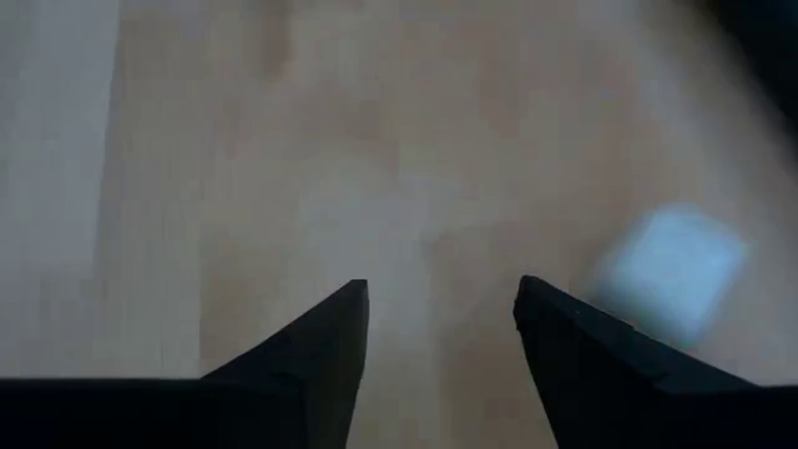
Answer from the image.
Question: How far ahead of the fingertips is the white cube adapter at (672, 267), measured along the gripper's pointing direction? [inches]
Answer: 0.6 in

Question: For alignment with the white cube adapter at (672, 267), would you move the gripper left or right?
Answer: right

